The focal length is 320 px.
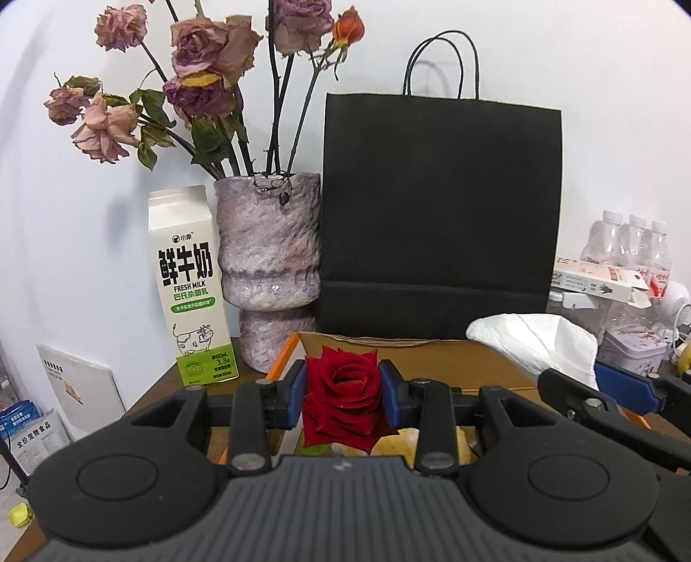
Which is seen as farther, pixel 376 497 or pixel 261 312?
pixel 261 312

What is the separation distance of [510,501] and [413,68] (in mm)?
463

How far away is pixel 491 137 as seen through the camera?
27.4 centimetres

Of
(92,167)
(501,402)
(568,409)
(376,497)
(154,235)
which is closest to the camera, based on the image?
(376,497)

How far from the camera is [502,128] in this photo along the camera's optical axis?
26.7cm

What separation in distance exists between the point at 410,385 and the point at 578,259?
18.07 inches

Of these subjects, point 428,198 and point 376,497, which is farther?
point 428,198

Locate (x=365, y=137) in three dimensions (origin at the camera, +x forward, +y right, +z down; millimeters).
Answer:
(300, 22, -152)

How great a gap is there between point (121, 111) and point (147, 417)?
296mm

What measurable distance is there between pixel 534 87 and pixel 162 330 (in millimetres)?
756

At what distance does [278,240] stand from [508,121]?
271 millimetres

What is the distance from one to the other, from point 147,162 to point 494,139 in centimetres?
35.8

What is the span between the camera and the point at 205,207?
0.33 metres

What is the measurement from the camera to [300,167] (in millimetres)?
431

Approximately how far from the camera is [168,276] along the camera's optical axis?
31.2cm

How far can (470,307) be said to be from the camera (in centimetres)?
33.0

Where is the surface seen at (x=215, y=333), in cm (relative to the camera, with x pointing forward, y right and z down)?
(35.6, -15.1, 5.4)

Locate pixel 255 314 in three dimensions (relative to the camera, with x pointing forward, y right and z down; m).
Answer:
(0.376, -0.105, 0.032)

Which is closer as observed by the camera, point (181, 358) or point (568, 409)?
point (568, 409)

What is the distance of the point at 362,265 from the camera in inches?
13.34

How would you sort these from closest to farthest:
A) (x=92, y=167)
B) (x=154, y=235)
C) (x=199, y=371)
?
(x=154, y=235) → (x=199, y=371) → (x=92, y=167)

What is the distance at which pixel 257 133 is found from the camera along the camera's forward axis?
1.367 ft

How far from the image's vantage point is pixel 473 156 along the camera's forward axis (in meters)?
0.28
